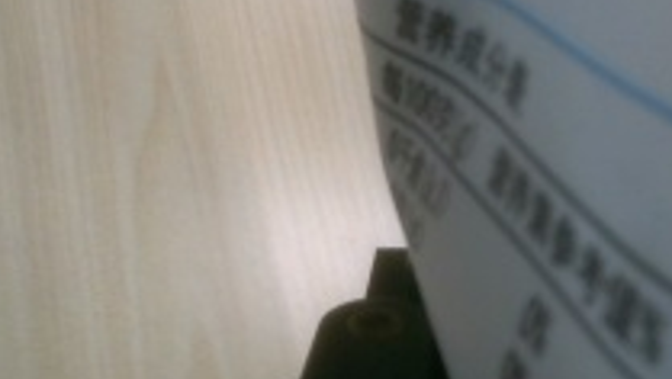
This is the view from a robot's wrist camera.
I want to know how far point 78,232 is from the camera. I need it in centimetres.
18.6 centimetres
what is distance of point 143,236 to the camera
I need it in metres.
0.203 metres
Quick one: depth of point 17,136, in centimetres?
18.0 centimetres
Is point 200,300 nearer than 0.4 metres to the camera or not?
yes
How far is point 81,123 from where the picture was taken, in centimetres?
19.6 centimetres
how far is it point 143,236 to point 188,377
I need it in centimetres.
4.0 centimetres
